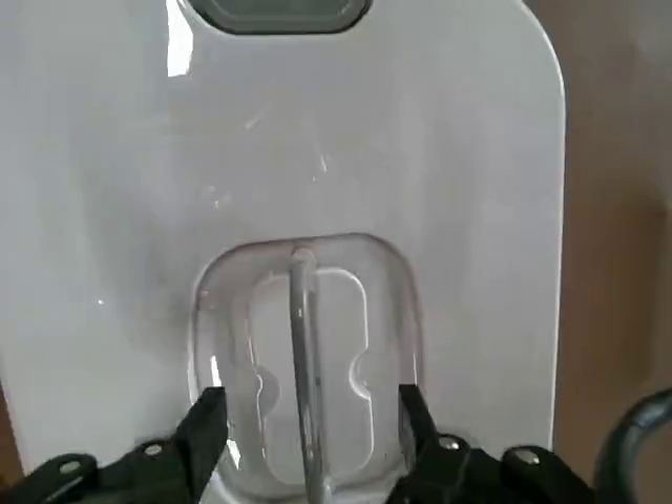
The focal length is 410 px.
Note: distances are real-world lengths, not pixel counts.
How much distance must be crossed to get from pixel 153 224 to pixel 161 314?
35mm

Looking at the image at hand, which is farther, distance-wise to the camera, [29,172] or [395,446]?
[395,446]

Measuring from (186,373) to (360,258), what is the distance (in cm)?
8.3

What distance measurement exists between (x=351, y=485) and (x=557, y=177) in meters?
0.165

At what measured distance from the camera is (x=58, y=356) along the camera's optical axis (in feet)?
0.491

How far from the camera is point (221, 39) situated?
0.459 ft

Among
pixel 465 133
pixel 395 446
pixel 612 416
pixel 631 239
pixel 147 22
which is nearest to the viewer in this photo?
pixel 147 22

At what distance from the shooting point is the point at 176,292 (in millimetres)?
155

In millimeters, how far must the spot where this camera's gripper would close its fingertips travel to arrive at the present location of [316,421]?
27

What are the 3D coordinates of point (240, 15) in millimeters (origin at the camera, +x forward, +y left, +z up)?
(139, 33, 82)

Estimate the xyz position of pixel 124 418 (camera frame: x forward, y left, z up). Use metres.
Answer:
(0.159, 0.084, -0.065)

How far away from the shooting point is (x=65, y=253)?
0.472ft

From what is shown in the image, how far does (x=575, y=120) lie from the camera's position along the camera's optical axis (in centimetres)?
33.8

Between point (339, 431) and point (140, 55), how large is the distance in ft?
0.547

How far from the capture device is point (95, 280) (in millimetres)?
148

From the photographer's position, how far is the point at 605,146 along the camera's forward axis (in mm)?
348

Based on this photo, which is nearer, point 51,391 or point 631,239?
point 51,391

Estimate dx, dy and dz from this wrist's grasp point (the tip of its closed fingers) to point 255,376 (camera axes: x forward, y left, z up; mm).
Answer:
(12, 25, 4)

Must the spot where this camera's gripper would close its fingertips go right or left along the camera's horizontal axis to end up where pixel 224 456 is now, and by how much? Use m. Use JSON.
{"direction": "left", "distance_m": 0.040}

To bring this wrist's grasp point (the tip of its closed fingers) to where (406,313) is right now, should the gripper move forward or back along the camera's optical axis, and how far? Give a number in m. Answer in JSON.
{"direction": "forward", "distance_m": 0.019}

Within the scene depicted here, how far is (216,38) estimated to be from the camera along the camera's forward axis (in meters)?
0.139

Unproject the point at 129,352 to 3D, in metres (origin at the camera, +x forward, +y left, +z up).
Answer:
(0.155, 0.080, -0.038)

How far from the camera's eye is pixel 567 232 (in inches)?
14.04

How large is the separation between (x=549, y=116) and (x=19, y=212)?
0.669ft

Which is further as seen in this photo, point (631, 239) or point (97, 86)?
point (631, 239)

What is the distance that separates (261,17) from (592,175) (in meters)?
0.326

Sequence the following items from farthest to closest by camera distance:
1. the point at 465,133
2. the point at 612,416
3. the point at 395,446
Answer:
1. the point at 612,416
2. the point at 395,446
3. the point at 465,133
